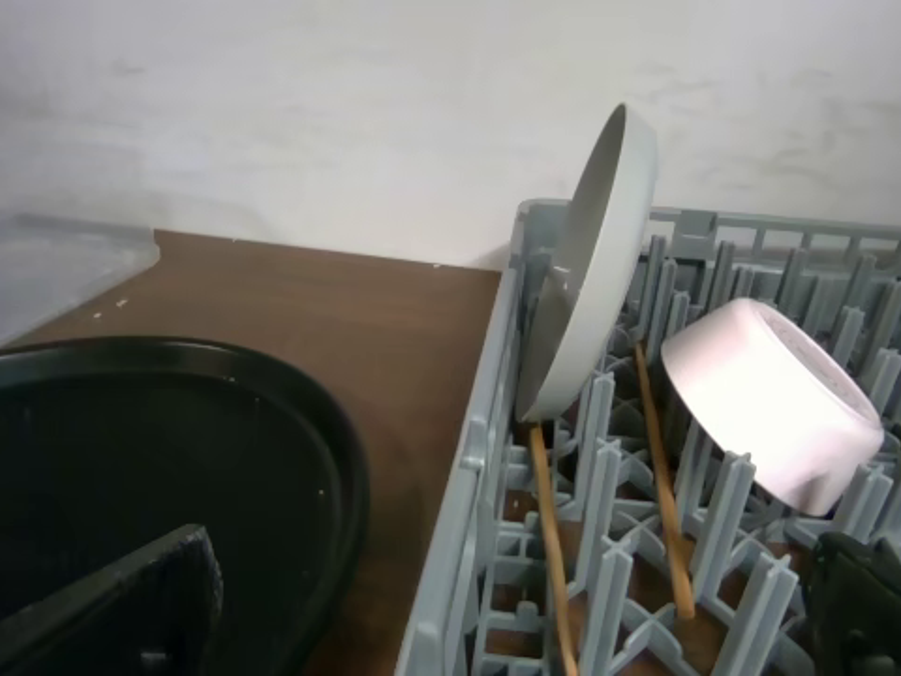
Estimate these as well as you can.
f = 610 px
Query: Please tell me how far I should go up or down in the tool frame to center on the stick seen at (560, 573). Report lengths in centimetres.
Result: down by 13.8
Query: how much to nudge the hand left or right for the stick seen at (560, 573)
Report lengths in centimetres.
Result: right by 2.5
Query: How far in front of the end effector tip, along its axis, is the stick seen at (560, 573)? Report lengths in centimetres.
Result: 13.1
